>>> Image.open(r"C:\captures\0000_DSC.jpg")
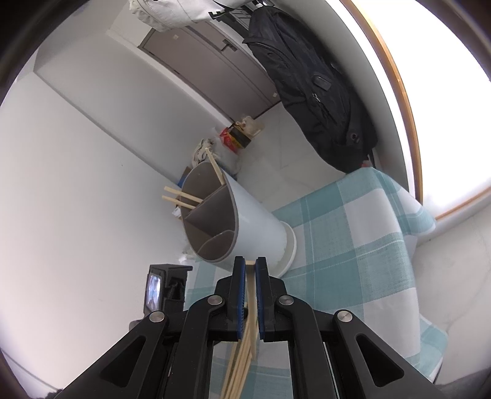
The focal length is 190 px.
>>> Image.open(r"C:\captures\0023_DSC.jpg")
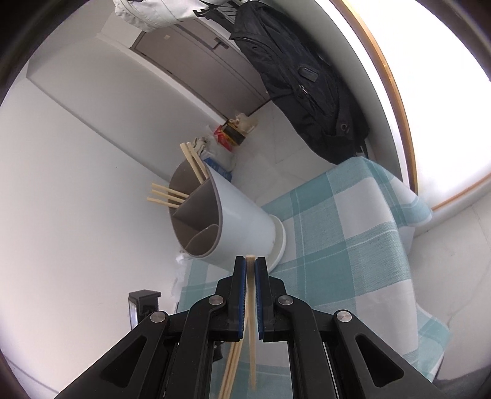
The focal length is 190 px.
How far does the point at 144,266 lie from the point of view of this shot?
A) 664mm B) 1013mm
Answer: B)
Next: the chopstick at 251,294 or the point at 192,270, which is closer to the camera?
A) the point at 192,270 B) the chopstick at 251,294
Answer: B)
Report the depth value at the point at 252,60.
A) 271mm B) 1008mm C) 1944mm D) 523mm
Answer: A)
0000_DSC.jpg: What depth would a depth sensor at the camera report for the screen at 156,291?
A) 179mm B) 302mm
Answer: A)
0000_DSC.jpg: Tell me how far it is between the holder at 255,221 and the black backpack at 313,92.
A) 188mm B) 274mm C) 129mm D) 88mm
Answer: B)
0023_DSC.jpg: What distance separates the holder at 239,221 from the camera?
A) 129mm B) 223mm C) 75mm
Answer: B)
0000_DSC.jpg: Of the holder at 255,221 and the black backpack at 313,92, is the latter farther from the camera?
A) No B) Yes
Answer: B)
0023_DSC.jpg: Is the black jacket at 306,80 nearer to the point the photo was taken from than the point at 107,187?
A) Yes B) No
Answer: A)
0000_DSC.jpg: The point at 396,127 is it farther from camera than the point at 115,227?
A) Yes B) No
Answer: B)
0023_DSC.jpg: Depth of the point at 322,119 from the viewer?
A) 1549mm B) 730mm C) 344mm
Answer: C)
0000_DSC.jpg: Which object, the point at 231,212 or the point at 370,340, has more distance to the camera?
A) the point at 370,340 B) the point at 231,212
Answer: B)
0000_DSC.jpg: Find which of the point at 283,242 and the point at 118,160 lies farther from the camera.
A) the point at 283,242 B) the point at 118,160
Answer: B)
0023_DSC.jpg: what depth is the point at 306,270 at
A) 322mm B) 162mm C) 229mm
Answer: C)
